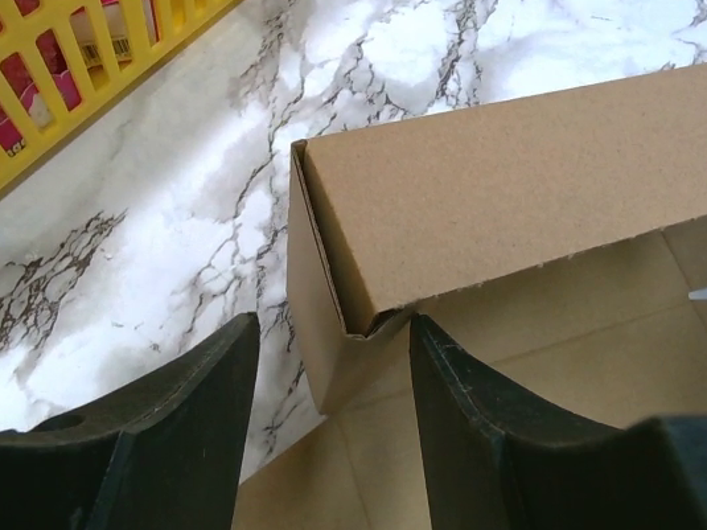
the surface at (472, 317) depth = 214 millimetres
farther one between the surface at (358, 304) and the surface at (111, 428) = the surface at (358, 304)
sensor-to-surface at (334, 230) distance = 119 millimetres
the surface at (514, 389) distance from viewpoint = 90 millimetres
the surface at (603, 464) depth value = 39 millimetres
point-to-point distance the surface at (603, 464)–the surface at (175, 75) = 259 millimetres
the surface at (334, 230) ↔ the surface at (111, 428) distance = 64 millimetres
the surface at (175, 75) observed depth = 250 millimetres
